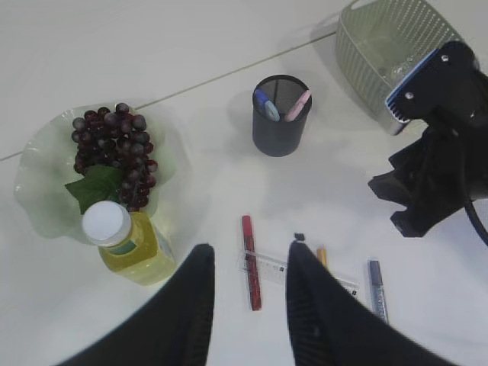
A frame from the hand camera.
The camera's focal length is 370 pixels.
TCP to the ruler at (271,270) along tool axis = 33.9 cm
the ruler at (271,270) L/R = Right
